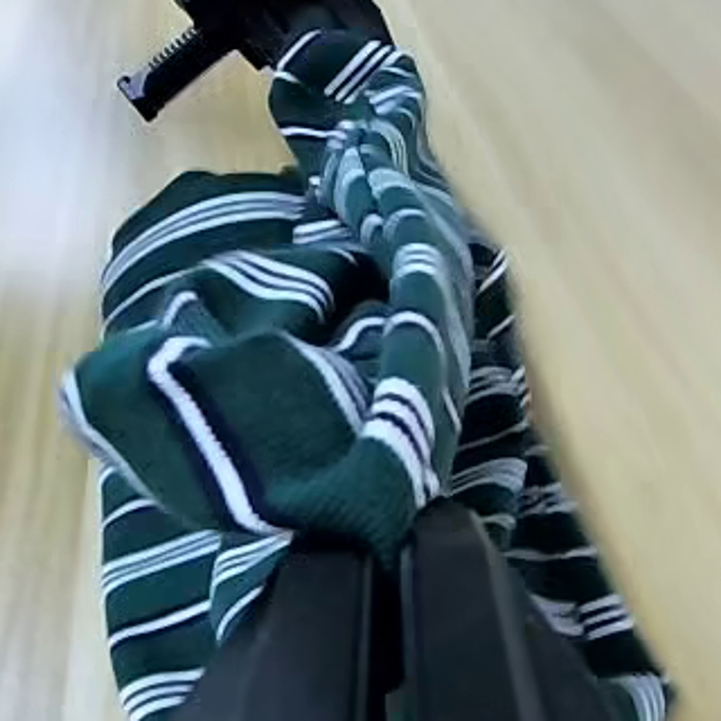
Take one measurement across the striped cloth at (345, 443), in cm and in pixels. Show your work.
Actual size: about 12.6 cm
Edges: (104, 533), (523, 378)
Apparent size = sqrt((523 - 104)^2 + (533 - 378)^2) = 447 px
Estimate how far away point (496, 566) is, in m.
0.075
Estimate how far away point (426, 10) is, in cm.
39.4
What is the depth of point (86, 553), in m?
0.188
